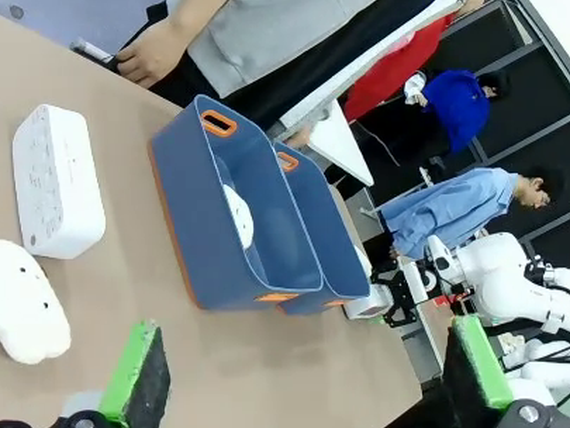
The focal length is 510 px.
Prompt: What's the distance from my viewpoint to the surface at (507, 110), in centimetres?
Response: 428.8

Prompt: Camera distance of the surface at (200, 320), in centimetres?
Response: 59.7

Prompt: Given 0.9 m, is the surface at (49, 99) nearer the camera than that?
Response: Yes

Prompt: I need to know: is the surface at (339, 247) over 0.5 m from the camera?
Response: Yes

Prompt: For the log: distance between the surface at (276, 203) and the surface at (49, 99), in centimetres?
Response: 38.1

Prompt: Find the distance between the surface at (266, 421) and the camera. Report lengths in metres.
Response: 0.610

